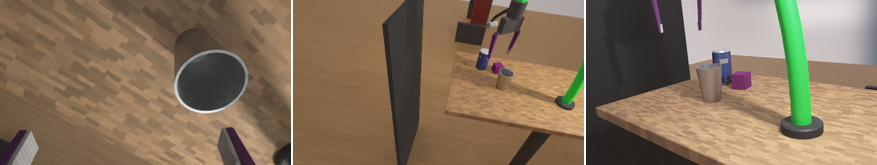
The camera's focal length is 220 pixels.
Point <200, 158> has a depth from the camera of 0.447 m.
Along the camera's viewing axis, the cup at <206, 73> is 0.305 m out.
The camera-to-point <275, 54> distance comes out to 0.332 m.
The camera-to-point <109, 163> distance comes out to 1.812 m.
